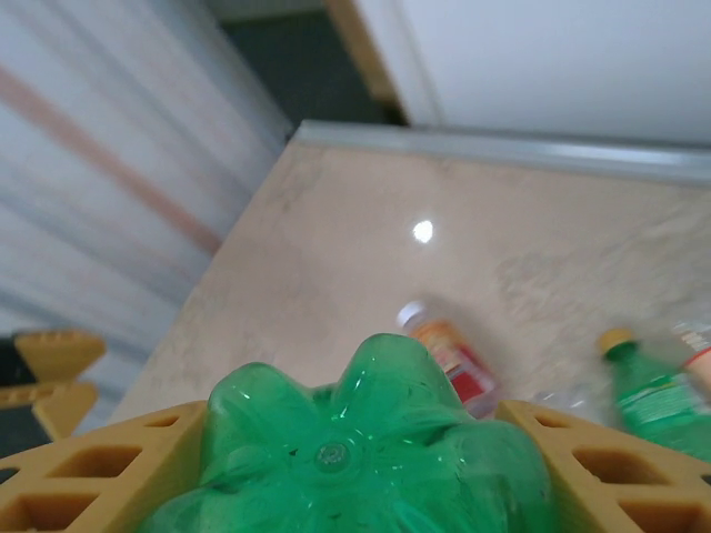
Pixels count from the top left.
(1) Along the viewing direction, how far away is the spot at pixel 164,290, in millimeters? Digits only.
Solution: 748
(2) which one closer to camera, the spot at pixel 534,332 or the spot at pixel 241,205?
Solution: spot at pixel 534,332
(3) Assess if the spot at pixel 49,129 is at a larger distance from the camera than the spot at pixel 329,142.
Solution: No.
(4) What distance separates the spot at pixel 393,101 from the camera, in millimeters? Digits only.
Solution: 722
